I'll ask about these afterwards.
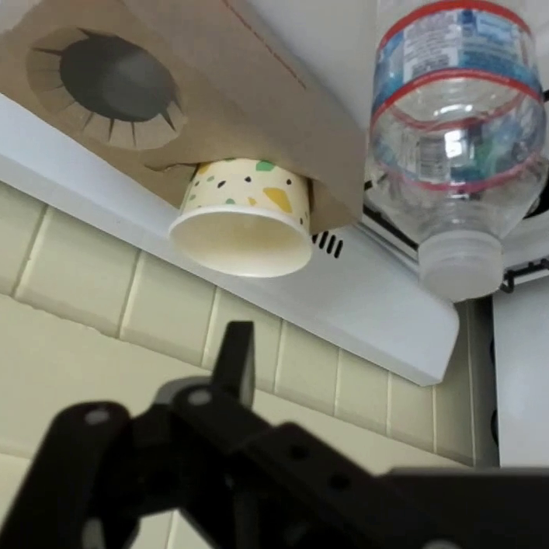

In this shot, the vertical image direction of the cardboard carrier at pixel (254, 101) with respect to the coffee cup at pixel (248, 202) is up.
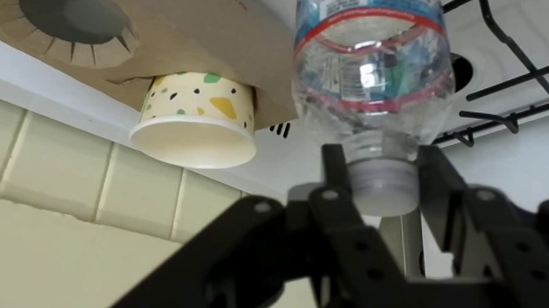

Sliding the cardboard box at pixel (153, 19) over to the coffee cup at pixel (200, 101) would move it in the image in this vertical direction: down.
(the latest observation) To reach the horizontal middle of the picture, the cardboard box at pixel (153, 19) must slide right.
